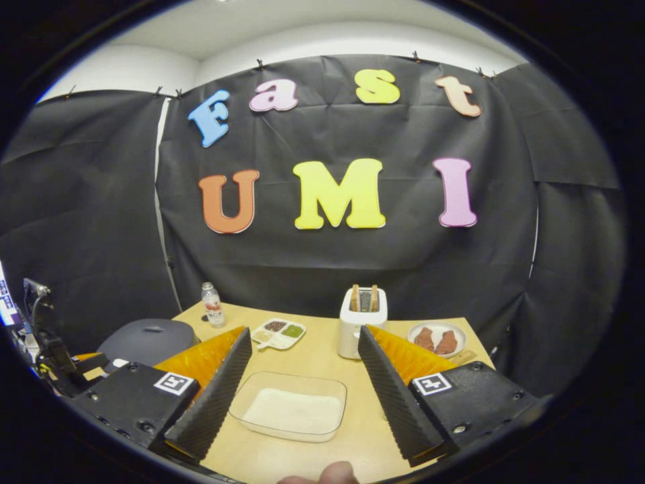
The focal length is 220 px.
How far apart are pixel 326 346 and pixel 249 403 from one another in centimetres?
31.2

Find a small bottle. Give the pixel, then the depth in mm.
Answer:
[212, 304], 614 mm

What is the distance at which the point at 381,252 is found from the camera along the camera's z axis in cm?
80.0

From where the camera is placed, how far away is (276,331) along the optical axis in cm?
64.9

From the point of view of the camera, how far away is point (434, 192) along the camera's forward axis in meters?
0.74

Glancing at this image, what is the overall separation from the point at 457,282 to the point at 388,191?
0.51 metres

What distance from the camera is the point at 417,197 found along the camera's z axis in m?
0.76

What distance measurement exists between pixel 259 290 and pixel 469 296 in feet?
3.04

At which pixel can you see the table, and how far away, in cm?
(314, 356), 53.4 cm

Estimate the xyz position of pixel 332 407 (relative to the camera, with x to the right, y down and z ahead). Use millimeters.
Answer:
(35, 406, 334)

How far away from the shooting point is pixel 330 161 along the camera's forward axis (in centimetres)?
79.9

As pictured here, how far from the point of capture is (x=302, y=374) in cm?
45.7

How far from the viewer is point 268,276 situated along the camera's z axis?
0.88 metres

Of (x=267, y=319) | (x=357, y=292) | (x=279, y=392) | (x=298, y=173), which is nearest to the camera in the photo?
(x=279, y=392)

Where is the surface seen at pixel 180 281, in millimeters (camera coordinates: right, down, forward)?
(-742, 234, 936)

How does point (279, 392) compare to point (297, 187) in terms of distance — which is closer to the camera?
point (279, 392)

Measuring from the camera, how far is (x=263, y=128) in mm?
796

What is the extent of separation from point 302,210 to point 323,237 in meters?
0.15

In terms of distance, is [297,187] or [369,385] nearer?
[369,385]

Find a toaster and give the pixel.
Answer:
[362, 321]
